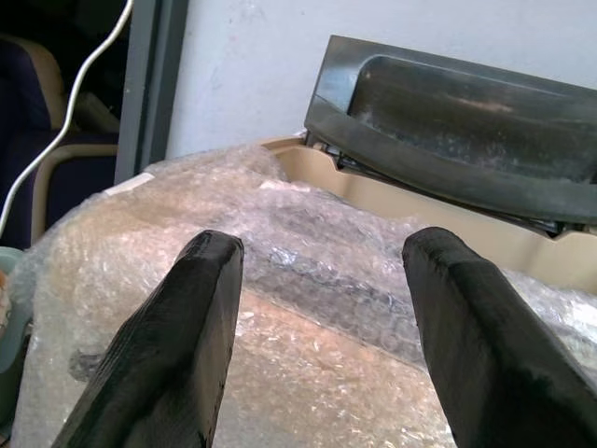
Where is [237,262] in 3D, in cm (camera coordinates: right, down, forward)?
(-1.6, 1.2, 10.0)

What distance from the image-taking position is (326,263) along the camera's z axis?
0.229 m

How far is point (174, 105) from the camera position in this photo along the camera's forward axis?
2.534ft

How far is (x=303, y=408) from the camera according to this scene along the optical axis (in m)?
0.197

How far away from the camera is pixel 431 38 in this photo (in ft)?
2.001

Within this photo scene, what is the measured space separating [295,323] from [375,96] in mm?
373

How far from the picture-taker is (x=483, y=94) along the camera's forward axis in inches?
18.20

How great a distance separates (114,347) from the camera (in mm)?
69

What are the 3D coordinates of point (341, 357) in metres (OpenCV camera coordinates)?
(0.023, 0.074, 0.201)

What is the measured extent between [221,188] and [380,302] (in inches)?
5.85

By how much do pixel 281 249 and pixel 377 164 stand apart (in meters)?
0.303

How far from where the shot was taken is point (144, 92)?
0.750 metres

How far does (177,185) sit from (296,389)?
6.92 inches

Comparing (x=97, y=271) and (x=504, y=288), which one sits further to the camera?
(x=97, y=271)

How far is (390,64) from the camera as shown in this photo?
0.486 m

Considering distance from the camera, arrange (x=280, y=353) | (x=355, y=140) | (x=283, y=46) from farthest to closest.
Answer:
(x=283, y=46) → (x=355, y=140) → (x=280, y=353)

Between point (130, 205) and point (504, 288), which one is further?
point (130, 205)

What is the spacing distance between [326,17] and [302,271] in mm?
573

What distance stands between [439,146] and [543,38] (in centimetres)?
27.9

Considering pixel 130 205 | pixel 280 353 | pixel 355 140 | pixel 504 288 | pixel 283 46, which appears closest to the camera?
pixel 504 288

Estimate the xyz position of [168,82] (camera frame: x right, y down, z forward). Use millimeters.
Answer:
(-259, -269, 758)

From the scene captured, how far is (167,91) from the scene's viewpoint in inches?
30.05
